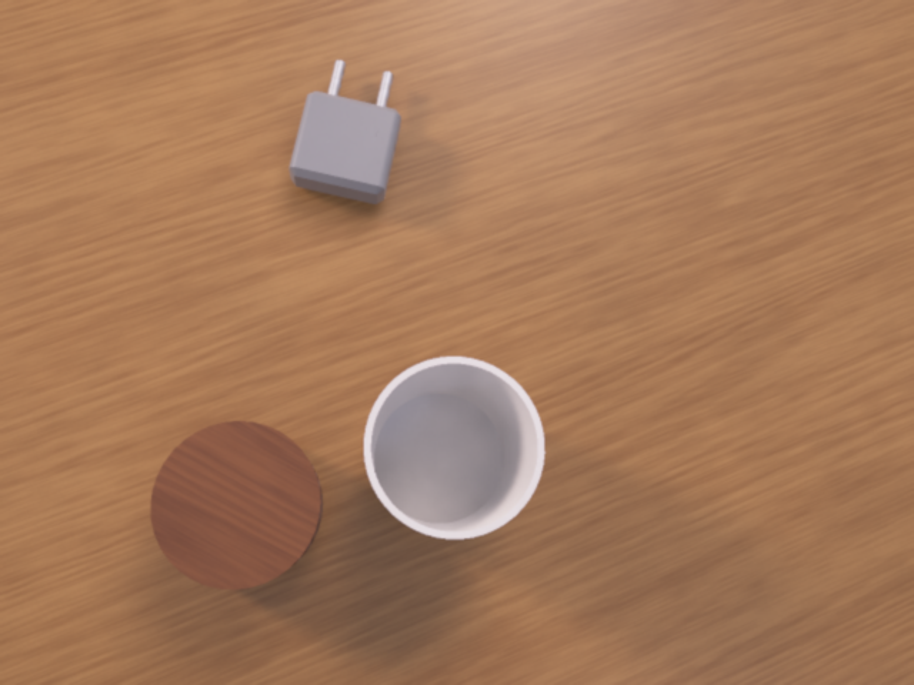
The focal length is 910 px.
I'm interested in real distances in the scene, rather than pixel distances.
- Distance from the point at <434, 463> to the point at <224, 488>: 7.6 centimetres
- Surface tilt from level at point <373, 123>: 0 degrees
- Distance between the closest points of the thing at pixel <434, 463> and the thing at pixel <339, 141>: 7.4 centimetres
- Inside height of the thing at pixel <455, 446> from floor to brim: 5.2 centimetres
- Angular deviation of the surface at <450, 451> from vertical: 90 degrees
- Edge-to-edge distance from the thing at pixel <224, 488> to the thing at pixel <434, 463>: 1.7 centimetres
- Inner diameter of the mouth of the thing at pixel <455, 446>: 5.2 centimetres
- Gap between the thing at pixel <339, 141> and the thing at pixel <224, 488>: 9.4 centimetres
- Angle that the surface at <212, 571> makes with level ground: 0 degrees
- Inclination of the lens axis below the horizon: 77 degrees
